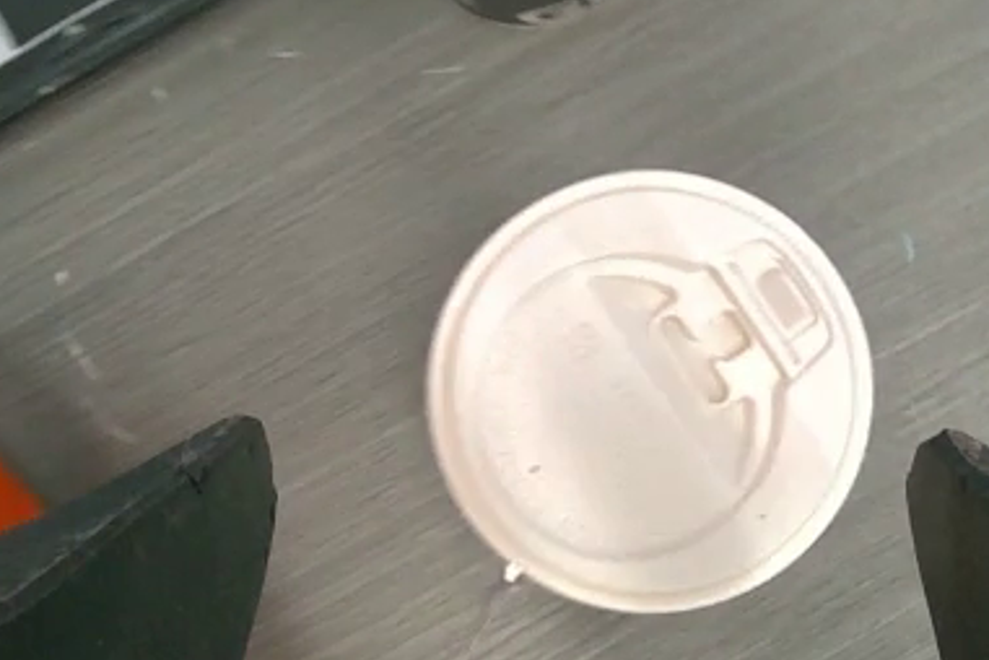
distance from camera to the takeout coffee ... 8.5 inches
gripper opening for the takeout coffee ... 3.5 inches
